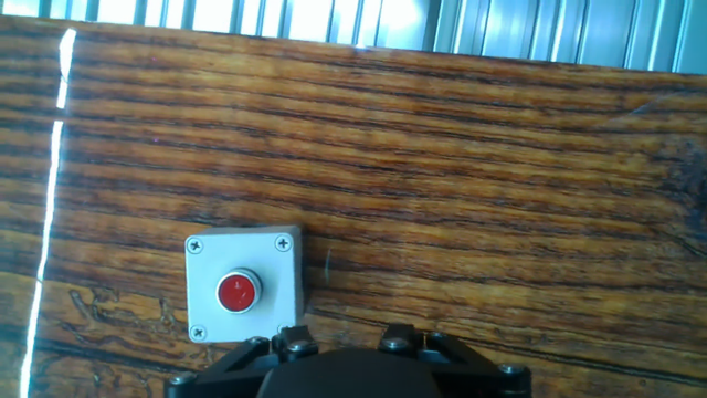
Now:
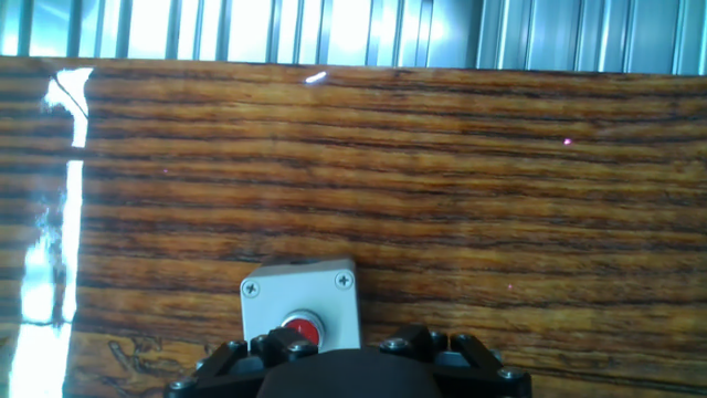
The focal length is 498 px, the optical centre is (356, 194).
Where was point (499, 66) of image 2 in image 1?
[455, 51]
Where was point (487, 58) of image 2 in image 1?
[444, 41]
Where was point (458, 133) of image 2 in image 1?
[412, 113]
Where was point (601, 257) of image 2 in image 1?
[540, 239]
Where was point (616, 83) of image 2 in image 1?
[567, 73]
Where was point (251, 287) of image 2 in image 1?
[195, 244]
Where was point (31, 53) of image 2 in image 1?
[5, 11]
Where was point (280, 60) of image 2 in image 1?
[243, 31]
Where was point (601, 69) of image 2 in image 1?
[554, 58]
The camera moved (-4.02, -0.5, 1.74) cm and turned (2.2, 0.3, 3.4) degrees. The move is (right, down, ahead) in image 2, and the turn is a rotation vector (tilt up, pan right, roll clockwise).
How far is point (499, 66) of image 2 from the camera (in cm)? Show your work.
In image 1: (455, 51)
Lens distortion: small
With the camera's turn undone = (455, 51) rotated by (-2.2, -0.3, -3.4) degrees = (443, 66)
Parallax in x = 443 - 499 = -56 px
Pixels from centre = 443 - 356 = 87 px
Depth = (focal length × move right - pixels from centre × move ahead) / parallax = (498 × (-4.02) - 87 × 1.74) / (-56) = (-2001.96 - 151.38) / (-56) = -2153.34 / (-56) = 38.5 cm
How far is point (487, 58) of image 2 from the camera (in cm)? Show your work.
In image 1: (444, 41)
Lens distortion: small
With the camera's turn undone = (444, 41) rotated by (-2.2, -0.3, -3.4) degrees = (432, 57)
Parallax in x = 432 - 487 = -55 px
Pixels from centre = 432 - 356 = 76 px
Depth = (focal length × move right - pixels from centre × move ahead) / parallax = (498 × (-4.02) - 76 × 1.74) / (-55) = (-2001.96 - 132.24) / (-55) = -2134.2 / (-55) = 38.8 cm
